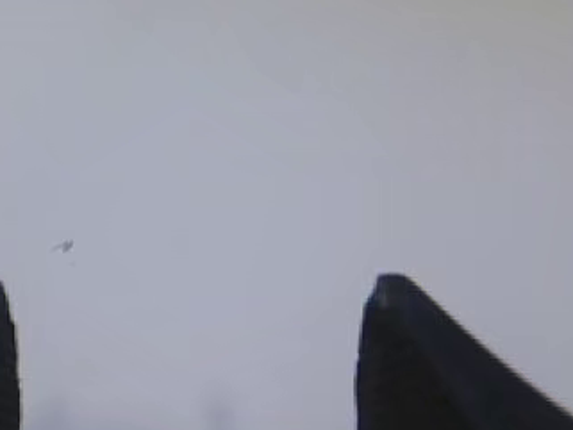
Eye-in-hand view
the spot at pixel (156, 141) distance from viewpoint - 40 centimetres.
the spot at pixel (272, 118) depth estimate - 42 centimetres.
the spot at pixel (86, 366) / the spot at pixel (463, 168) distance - 19 centimetres.
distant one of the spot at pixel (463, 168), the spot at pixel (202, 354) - The spot at pixel (463, 168).
